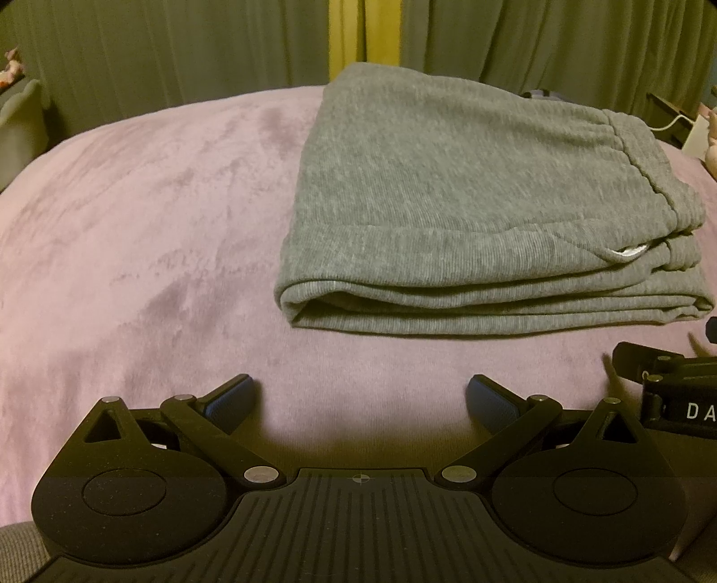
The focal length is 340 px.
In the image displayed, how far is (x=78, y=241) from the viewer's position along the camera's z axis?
0.206 m

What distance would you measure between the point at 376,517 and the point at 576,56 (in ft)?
4.472

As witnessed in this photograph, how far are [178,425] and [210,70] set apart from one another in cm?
115.1

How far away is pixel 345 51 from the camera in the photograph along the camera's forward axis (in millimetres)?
816

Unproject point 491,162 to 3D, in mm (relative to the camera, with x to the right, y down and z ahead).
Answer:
(88, -93, 205)

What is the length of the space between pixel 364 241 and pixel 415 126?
0.410 ft

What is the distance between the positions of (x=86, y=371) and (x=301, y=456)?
0.136 metres

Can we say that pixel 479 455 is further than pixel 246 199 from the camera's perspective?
No

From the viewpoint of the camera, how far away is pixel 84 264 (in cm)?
19.0

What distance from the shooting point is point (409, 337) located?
0.174m

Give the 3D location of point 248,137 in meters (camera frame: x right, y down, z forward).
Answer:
(-0.111, -0.154, 0.281)

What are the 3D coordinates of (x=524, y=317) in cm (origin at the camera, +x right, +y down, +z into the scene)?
(8.7, 1.0, 16.8)

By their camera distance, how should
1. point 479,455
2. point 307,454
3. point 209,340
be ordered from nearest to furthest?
point 479,455
point 307,454
point 209,340

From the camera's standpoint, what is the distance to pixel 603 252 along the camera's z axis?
0.137m

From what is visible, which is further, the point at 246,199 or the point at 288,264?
the point at 246,199

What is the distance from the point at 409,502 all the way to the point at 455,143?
224 millimetres

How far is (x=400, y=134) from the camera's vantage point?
8.03 inches

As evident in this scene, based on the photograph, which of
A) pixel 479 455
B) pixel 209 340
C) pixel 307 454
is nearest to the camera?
pixel 479 455

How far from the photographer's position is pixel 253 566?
0.038 metres

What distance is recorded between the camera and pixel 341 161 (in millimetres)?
179

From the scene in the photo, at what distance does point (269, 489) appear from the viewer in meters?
0.060

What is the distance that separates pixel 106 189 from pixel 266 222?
206mm

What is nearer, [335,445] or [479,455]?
[479,455]
